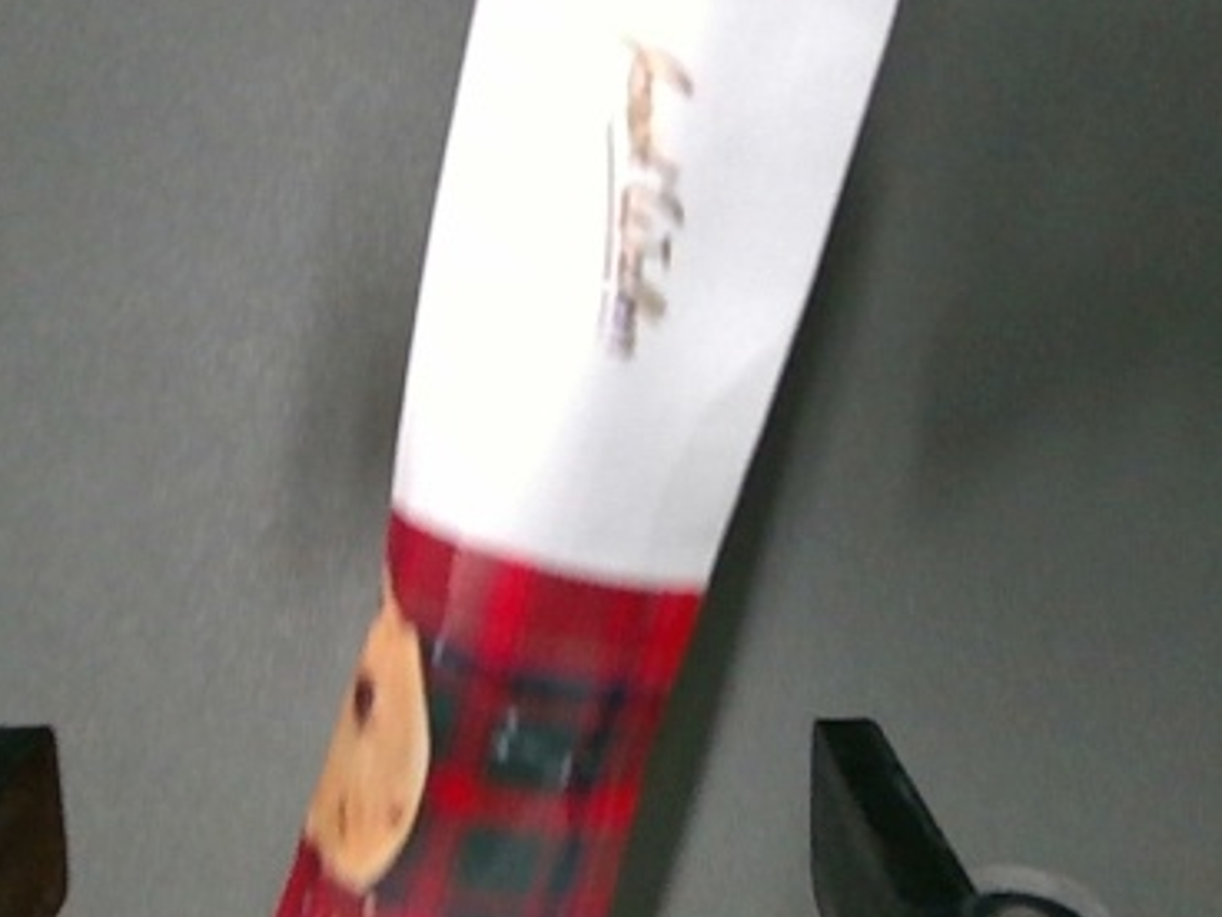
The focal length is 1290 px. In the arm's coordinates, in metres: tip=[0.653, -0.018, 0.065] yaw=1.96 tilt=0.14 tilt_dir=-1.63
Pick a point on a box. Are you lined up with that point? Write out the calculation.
Box: at (662, 300)
Spot straight below the gripper: (425, 725)
Gap right in the image: about 0.029 m
Gap up in the image: about 0.056 m
Image right, in the arm's axes = (cos(yaw), sin(yaw)) = (cos(1.96), sin(1.96)) = (-0.379, 0.925)
Image up, in the arm's axes = (-sin(yaw), cos(yaw)) = (-0.925, -0.379)
Move = gap right * image right + gap up * image up = 0.029 * (-0.379, 0.925) + 0.056 * (-0.925, -0.379) = (-0.063, 0.006) m
Target = tip + move = (0.653, -0.018) + (-0.063, 0.006) = (0.590, -0.012) m
Distance to move = sqrt((-0.063)^2 + 0.006^2) = 0.063 m
Lined up (within 0.02 m)? 0.063 >= 0.02, so no
